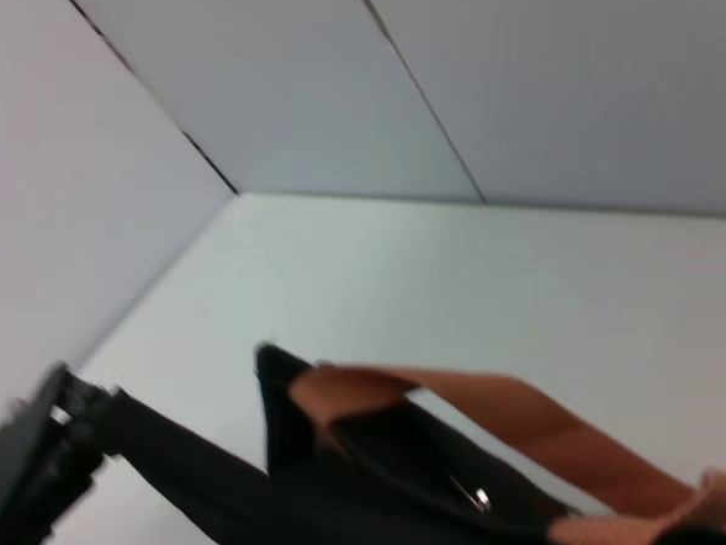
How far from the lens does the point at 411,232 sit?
69.4 centimetres

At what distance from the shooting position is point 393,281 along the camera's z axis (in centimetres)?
65.2

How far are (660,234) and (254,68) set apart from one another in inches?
15.89

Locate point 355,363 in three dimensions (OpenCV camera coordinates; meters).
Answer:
(-0.006, 0.074, 0.603)

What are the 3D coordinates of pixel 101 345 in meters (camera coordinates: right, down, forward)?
(-0.299, 0.084, 0.866)

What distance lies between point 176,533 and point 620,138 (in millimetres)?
437

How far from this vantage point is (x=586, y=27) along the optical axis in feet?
1.493

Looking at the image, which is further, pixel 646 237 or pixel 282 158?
pixel 282 158

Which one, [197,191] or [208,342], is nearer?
[208,342]

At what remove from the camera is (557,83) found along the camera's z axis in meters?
0.505

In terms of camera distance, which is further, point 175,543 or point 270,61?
point 270,61

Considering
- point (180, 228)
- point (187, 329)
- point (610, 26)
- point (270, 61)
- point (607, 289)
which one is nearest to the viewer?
point (610, 26)

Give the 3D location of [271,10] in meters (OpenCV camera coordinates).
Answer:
(-0.076, -0.218, 0.631)

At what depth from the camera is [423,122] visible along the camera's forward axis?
63.2 cm

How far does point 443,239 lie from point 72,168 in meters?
0.445

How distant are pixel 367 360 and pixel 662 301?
22.7 centimetres

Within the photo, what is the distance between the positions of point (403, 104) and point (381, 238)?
0.455ft

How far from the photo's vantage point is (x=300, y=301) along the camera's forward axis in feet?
2.321

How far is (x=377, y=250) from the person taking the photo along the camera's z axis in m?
0.700

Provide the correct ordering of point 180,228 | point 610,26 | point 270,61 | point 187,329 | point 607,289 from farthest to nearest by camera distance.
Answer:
1. point 180,228
2. point 187,329
3. point 270,61
4. point 607,289
5. point 610,26

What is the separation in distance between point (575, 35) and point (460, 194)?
236 millimetres

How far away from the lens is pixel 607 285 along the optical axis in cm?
51.9

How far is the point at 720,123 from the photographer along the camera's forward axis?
45.4 centimetres
